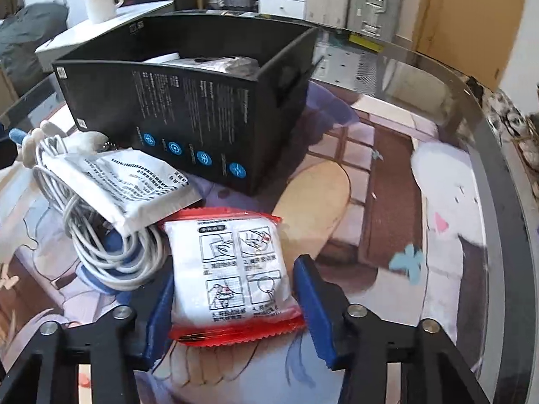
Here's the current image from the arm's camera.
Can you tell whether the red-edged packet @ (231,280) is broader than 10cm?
No
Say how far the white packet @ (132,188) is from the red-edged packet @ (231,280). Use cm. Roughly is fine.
7cm
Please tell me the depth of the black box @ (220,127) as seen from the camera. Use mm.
119mm
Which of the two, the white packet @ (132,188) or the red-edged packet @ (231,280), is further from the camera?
The white packet
